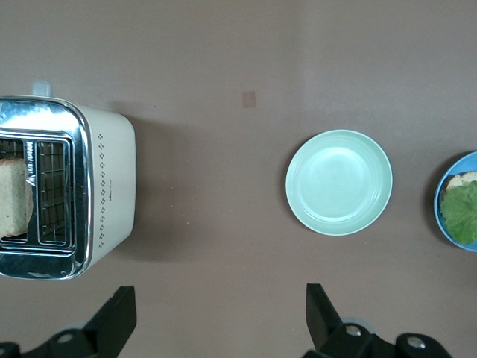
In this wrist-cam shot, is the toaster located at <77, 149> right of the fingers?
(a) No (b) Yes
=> (a) No
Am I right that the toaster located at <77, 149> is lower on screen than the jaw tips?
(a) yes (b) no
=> (b) no
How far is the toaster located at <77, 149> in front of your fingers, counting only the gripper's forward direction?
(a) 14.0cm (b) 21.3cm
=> (b) 21.3cm
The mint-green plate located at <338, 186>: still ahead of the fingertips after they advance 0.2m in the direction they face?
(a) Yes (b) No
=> (a) Yes
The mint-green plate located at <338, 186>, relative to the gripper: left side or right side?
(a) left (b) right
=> (b) right
